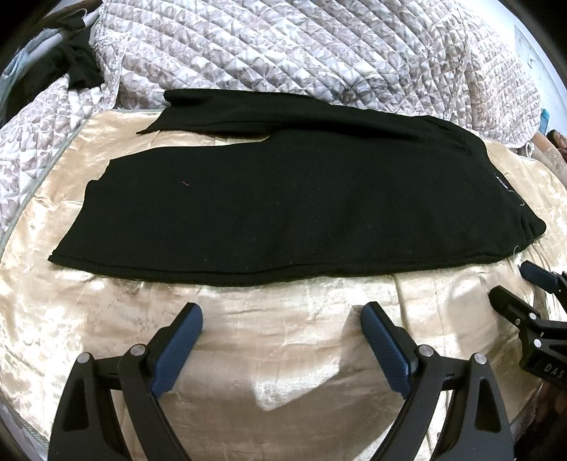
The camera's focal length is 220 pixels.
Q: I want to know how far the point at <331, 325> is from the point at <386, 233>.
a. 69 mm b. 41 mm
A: a.
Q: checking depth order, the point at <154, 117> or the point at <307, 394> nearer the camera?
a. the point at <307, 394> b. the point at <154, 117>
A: a.
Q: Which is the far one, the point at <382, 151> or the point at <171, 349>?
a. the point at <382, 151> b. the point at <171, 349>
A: a.
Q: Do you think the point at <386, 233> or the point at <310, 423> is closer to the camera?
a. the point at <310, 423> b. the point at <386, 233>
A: a.
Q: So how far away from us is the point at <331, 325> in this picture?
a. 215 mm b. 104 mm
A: b.
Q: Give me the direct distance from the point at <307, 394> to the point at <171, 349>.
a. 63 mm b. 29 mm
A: a.
